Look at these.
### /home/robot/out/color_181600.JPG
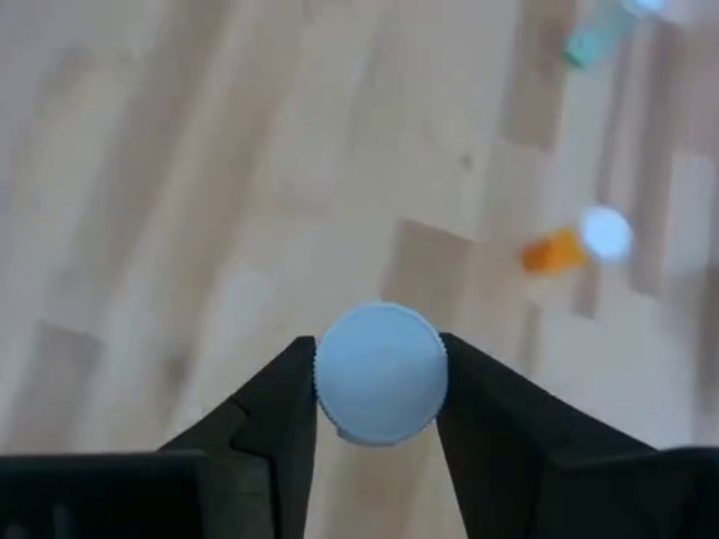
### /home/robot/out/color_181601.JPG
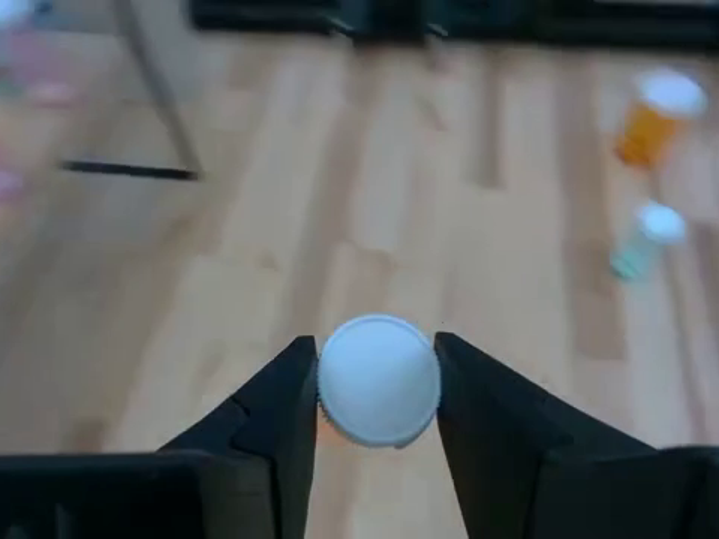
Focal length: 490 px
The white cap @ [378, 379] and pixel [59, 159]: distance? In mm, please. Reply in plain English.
Measured point to point, the white cap @ [378, 379] and pixel [59, 159] are 276 mm apart.
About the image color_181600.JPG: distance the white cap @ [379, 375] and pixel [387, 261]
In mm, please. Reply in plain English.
Measured in 3D, the distance from the white cap @ [379, 375] to pixel [387, 261] is 194 mm.
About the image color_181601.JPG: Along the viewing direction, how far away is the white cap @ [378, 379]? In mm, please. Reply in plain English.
In camera coordinates, the white cap @ [378, 379] has a depth of 96 mm.
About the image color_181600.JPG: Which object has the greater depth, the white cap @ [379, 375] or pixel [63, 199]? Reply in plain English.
Ranking the white cap @ [379, 375] and pixel [63, 199] by depth, the farther comes out as pixel [63, 199].
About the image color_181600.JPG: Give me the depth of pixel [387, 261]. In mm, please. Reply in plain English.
The scene depth at pixel [387, 261] is 284 mm.
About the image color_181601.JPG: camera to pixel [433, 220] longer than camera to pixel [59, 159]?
Yes.
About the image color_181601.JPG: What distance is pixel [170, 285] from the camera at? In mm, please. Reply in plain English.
Along the camera's viewing axis, pixel [170, 285] is 394 mm out.
